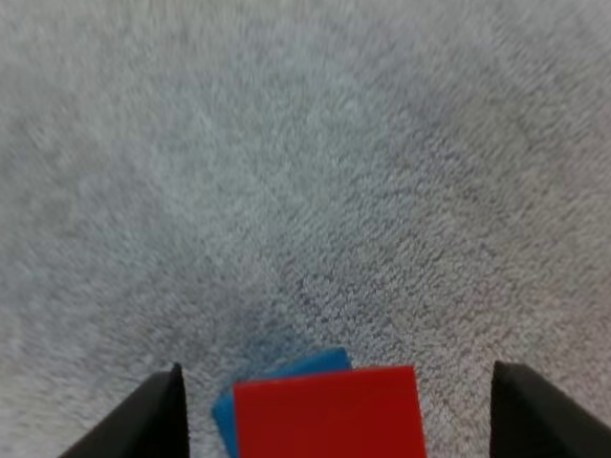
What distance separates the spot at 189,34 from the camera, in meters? 0.218 m
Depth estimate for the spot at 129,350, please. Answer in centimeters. 20.3 cm
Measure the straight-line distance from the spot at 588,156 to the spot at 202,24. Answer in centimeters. 14.2 cm
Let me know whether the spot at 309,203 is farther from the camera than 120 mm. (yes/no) Yes
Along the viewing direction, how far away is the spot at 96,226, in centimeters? 20.7 cm
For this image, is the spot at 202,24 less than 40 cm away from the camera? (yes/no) Yes
